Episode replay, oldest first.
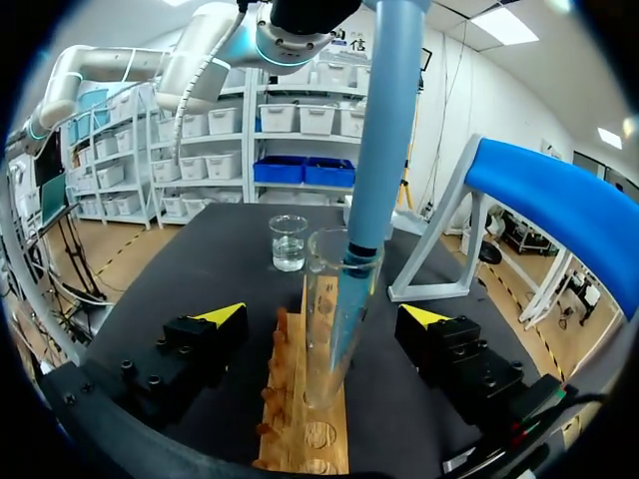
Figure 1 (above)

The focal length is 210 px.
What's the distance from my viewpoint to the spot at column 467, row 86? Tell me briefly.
Approximately 1.69 meters.
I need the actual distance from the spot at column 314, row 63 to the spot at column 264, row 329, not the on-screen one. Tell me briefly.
It comes to 1.83 meters.
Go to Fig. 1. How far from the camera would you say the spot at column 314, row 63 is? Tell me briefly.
It's 1.29 meters away.
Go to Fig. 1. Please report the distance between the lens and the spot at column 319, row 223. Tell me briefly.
That's 0.55 meters.
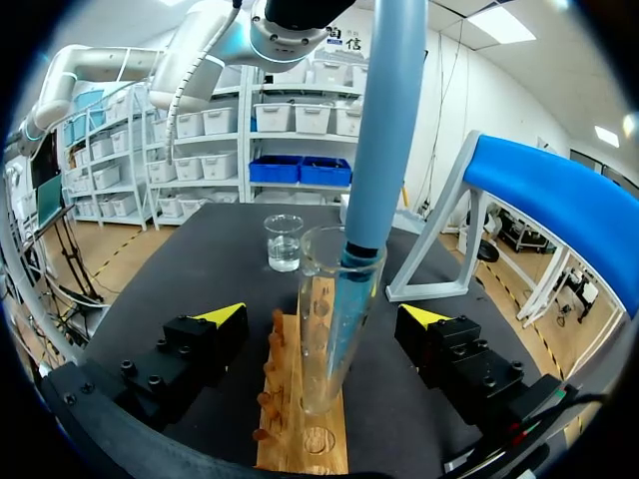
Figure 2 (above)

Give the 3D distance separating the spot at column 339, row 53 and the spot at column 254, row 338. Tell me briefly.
Roughly 2.44 meters in a straight line.
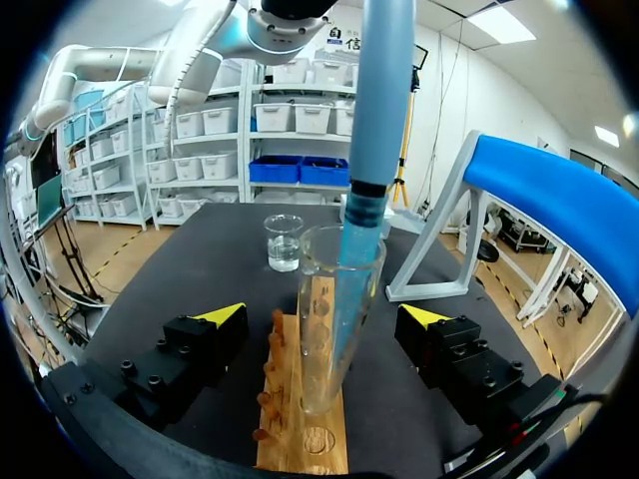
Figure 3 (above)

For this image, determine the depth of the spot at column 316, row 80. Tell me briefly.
The camera is 1.37 meters from the spot at column 316, row 80.
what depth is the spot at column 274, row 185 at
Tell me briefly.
Looks like 1.69 meters.
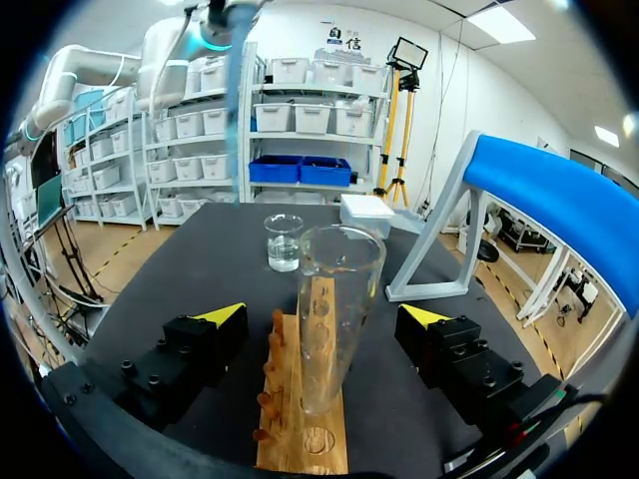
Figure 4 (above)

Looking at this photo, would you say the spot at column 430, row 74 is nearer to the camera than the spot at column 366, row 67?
Nope
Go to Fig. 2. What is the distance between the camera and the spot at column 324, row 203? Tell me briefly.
Estimated at 1.97 meters.
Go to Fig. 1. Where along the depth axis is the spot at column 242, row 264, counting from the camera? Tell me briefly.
0.37 meters.
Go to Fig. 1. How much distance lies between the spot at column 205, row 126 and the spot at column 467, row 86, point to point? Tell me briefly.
Estimated: 3.05 meters.
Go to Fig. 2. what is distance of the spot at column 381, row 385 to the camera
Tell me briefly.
Somewhere near 0.18 meters.
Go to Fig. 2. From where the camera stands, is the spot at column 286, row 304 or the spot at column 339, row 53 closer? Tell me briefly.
The spot at column 286, row 304, by the look of it.
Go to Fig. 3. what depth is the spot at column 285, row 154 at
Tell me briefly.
Approximately 2.13 meters.
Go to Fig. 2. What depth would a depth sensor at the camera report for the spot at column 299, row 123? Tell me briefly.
It's roughly 1.45 meters from the lens.
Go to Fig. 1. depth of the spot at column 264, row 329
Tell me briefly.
Close to 0.25 meters.
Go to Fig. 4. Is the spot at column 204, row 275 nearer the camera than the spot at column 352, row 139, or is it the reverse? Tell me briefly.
Closer: the spot at column 204, row 275
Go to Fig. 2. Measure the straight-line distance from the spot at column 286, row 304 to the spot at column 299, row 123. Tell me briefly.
Estimated: 1.50 meters.
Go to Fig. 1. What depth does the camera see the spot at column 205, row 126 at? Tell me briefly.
1.55 meters from the camera.
